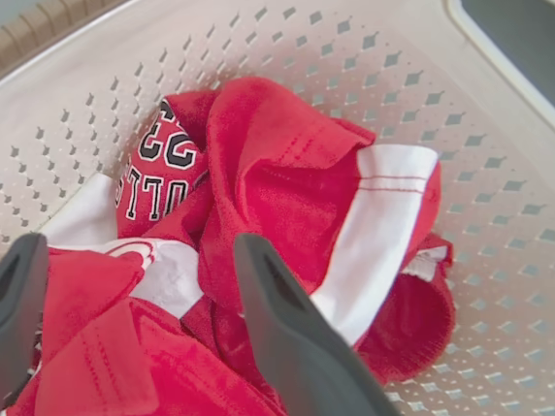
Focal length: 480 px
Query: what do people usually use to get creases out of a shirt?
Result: An iron or a steamer
Query: Depth-wise, how much farther is pixel (313,118) than pixel (66,63) (centimetres)?
Result: 3.1
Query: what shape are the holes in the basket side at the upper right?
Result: They're roughly diamond-shaped.
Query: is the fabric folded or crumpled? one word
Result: Crumpled
Query: Is the crumpled clothing at pixel (277,166) less than 32 cm from the camera? (yes/no)
Result: Yes.
Query: Depth of the basket at pixel (209,11) from the viewer (centimetres)?
Result: 21.7
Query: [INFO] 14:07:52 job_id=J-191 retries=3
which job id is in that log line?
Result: J-191
Query: how far away is the crumpled clothing at pixel (277,166) from the basket at pixel (209,11)
Measure in centimetres.
Result: 8.0
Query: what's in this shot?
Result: Red and white fabric, some of it printed with lettering and numbers, lies in a pale perforated basket with dark gripper fingers reaching in.
